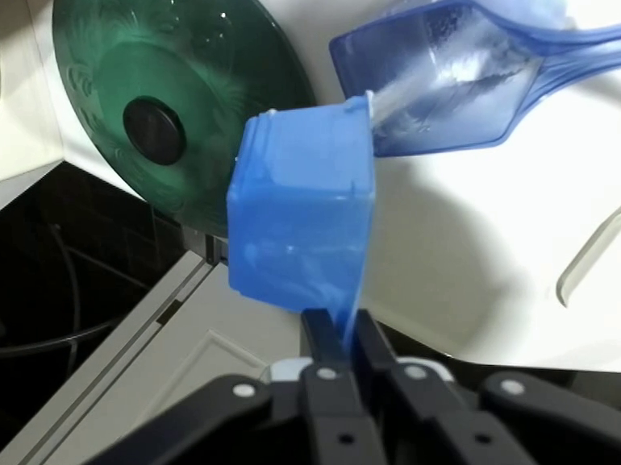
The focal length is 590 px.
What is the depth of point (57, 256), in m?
2.490
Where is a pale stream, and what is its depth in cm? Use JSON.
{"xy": [399, 93], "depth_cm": 26.6}
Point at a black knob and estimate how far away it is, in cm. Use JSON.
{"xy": [155, 130], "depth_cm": 42.6}
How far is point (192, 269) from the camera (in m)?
1.845
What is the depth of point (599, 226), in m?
0.351
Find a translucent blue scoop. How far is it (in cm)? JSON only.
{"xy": [302, 197], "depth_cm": 15.6}
